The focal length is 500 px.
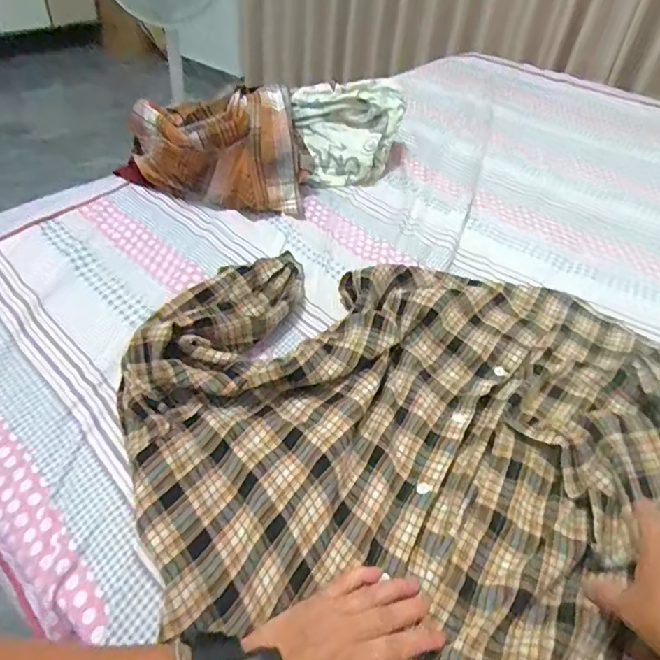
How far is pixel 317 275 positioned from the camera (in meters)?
0.694

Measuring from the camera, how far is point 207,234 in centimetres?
75.2

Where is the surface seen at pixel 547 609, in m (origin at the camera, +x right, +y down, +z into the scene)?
(0.173, 0.222, 0.397)

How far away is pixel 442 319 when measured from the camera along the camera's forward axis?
589 mm

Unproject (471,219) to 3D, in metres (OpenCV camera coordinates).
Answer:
(0.235, -0.184, 0.828)

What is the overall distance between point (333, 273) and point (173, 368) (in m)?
0.293

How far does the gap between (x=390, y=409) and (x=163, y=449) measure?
22.6cm

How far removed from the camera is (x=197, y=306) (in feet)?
1.842

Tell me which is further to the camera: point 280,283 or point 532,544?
point 280,283

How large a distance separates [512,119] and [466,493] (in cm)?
96.2

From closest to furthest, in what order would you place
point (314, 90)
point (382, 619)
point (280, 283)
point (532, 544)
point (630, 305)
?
point (382, 619) → point (532, 544) → point (280, 283) → point (630, 305) → point (314, 90)

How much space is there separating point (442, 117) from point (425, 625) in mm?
1056

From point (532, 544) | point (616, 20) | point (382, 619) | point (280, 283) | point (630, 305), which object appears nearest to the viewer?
point (382, 619)

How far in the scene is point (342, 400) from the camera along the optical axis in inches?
20.14

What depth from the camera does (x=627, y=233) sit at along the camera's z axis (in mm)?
844

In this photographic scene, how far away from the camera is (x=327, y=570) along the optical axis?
412 mm

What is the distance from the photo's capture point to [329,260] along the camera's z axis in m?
0.721

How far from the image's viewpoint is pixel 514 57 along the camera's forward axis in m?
1.654

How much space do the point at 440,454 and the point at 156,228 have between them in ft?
1.714

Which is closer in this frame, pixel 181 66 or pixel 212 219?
pixel 212 219

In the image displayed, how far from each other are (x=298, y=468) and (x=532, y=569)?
0.212 metres

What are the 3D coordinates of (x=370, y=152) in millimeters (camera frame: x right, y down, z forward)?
(70, -306, 861)

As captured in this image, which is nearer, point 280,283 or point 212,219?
point 280,283
